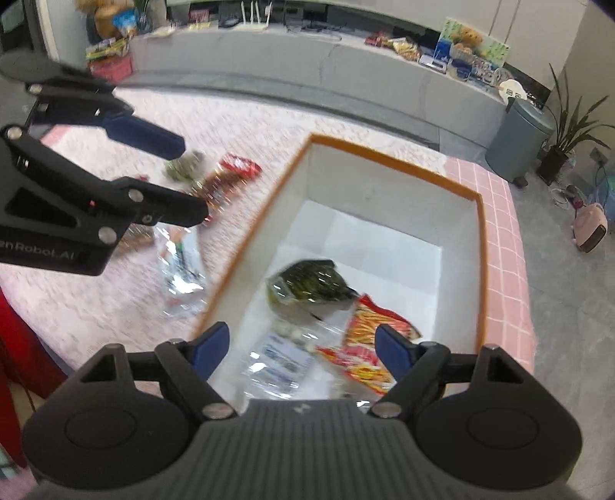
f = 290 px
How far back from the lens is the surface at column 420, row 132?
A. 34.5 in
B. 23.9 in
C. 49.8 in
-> C. 49.8 in
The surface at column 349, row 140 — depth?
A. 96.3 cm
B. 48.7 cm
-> B. 48.7 cm
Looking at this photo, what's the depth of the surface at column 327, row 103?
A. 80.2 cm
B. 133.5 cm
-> B. 133.5 cm
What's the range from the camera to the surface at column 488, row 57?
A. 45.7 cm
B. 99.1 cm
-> B. 99.1 cm
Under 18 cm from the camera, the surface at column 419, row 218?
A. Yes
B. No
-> B. No
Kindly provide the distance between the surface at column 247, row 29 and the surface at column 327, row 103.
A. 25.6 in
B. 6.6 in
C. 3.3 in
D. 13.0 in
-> A. 25.6 in
